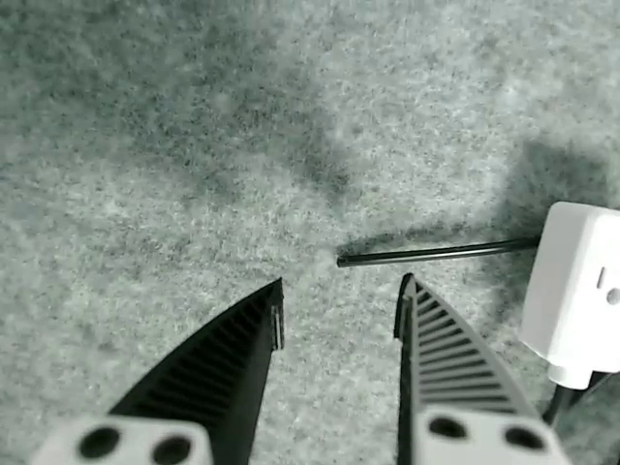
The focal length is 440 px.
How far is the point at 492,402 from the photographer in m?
0.078

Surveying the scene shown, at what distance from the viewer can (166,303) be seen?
15.5cm

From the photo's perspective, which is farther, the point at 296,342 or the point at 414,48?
the point at 296,342

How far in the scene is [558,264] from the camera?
13.4cm

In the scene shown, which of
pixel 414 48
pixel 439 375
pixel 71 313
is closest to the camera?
pixel 439 375

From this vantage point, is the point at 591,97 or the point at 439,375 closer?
the point at 439,375

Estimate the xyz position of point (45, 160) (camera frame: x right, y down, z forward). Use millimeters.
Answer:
(-83, -23, 139)

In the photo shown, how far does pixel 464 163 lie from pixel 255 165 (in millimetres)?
67

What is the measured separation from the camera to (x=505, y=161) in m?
0.142

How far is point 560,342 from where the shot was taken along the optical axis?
13.3 cm

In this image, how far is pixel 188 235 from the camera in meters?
0.148

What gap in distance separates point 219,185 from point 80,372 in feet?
0.295

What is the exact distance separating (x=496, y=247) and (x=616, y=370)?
0.173 feet

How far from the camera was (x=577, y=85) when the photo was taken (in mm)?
135

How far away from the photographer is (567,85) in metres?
0.135

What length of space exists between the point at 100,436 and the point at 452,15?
135 mm

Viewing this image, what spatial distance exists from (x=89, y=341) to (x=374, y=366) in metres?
0.105

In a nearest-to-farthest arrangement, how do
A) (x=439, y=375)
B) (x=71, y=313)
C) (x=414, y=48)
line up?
(x=439, y=375) < (x=414, y=48) < (x=71, y=313)

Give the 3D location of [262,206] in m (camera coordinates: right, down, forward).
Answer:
(-0.016, -0.008, 0.145)

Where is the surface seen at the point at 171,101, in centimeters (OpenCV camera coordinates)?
(-4.2, -4.0, 13.4)

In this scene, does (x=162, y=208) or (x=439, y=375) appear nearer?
(x=439, y=375)

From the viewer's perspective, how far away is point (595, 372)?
0.165 metres

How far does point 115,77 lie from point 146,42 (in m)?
0.014
